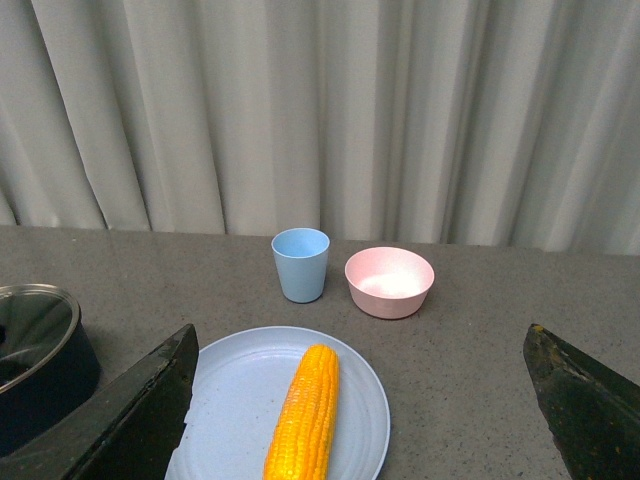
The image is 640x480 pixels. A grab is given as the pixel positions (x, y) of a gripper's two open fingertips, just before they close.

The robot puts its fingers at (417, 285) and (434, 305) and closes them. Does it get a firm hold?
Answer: No

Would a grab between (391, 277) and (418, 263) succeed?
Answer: Yes

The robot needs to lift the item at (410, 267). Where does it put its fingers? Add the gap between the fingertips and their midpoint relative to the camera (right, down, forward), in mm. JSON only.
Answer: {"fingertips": [[407, 293], [443, 296]], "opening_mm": 47, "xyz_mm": [141, 67, 533]}

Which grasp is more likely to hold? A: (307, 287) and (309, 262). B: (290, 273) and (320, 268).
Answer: A

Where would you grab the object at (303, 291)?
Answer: [[275, 278], [334, 264]]

